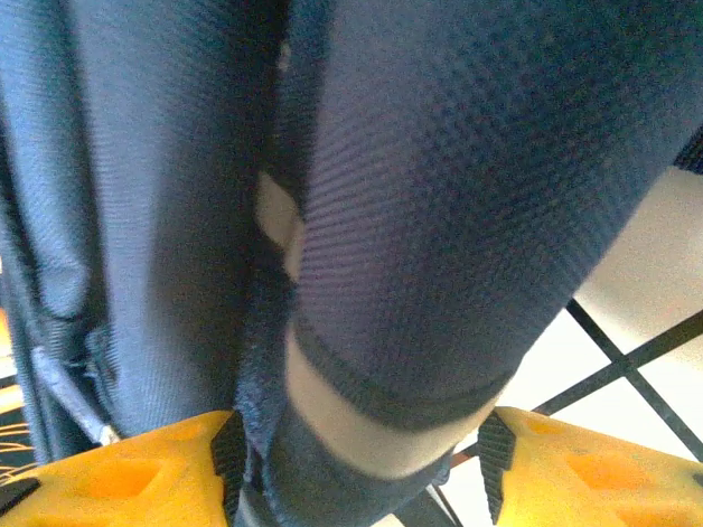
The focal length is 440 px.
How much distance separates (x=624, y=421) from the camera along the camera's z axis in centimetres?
10.8

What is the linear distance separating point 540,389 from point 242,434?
0.274 ft

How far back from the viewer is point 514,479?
0.073 meters

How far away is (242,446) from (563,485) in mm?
62

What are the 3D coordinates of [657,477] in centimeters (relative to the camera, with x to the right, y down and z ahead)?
(4.4, 3.0, 6.2)

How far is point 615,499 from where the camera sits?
5.7 centimetres

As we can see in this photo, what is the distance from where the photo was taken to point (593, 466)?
0.070m

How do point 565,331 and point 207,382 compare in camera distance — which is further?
point 565,331

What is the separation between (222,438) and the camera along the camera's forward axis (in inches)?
3.17

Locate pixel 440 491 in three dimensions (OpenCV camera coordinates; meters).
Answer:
(0.035, 0.090, 0.172)

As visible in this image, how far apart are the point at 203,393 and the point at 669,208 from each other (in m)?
0.106

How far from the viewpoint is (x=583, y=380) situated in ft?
0.375

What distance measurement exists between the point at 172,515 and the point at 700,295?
105 millimetres

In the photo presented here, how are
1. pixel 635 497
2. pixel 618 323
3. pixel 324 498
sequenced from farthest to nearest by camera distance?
pixel 618 323 → pixel 324 498 → pixel 635 497

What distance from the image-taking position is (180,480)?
0.210ft

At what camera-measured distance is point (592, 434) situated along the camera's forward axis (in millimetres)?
74
